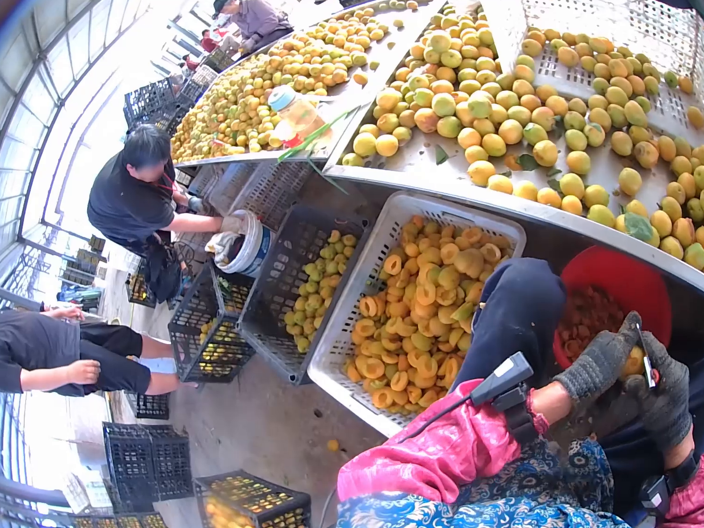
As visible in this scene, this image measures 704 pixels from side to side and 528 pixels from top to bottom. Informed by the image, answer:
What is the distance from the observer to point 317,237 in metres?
1.025

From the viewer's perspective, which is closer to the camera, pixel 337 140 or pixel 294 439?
pixel 337 140

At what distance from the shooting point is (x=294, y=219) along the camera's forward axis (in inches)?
36.18

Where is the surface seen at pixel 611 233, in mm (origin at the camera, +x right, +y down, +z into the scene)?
(360, -53, 277)

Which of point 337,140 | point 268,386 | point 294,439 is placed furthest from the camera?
point 268,386

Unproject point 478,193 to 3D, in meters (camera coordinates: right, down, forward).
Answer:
(0.196, -0.115, 0.412)

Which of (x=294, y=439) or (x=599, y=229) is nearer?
(x=599, y=229)

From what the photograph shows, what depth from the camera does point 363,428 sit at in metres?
0.821

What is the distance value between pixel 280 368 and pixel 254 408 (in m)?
0.599

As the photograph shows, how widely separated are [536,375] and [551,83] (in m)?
0.590

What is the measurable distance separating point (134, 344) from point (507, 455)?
1.657 meters

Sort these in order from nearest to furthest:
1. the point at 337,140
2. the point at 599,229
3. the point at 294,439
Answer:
the point at 599,229
the point at 337,140
the point at 294,439

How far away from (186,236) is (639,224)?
81.20 inches

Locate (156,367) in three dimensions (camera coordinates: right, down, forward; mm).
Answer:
(-1257, 618, 1423)

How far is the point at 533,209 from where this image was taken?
0.350m

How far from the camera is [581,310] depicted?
0.535 metres

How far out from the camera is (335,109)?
31.04 inches

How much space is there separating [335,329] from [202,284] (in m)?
1.010

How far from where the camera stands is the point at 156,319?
229.0cm

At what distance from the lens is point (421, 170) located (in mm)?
534

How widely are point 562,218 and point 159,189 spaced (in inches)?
49.95

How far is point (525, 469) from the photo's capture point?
0.256m
